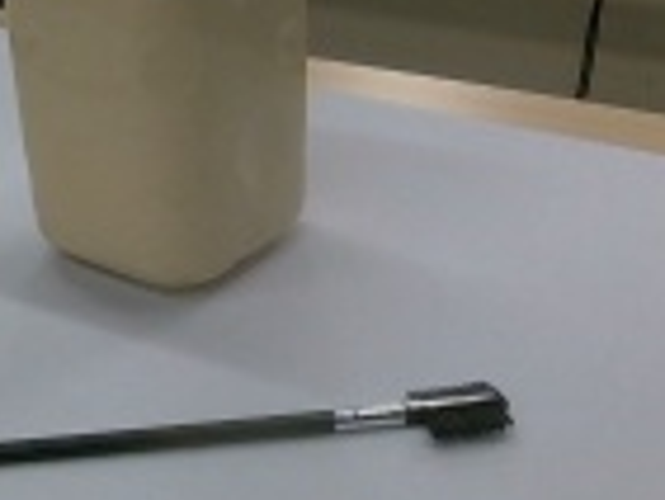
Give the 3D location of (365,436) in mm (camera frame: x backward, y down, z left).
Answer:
(-288, 52, -8)

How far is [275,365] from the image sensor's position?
317 millimetres

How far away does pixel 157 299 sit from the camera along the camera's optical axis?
0.350 m

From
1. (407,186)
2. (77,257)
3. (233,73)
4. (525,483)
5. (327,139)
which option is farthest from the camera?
(327,139)

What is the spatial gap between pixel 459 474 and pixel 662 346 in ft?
0.298

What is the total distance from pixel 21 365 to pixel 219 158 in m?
0.093

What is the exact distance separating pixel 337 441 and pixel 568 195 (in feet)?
0.593

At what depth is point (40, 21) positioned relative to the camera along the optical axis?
32.1 centimetres

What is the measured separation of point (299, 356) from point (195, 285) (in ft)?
0.172

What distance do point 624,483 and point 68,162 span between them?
0.198 metres

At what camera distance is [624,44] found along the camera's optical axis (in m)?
1.529

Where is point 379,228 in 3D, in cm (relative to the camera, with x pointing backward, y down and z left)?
(-39.9, -0.8, -1.6)

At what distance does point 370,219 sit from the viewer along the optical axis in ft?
1.327

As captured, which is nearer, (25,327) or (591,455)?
(591,455)

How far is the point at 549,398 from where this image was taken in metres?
0.306

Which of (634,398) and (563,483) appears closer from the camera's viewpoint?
(563,483)

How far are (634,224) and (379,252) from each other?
0.316 feet

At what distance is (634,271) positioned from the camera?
14.63 inches

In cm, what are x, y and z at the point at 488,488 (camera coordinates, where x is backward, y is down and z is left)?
(-27.1, 6.2, -3.9)

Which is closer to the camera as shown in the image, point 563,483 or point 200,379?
point 563,483

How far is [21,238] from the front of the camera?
389 millimetres

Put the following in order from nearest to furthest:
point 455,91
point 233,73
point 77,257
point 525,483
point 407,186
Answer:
point 525,483 < point 233,73 < point 77,257 < point 407,186 < point 455,91

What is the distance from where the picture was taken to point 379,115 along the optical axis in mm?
501
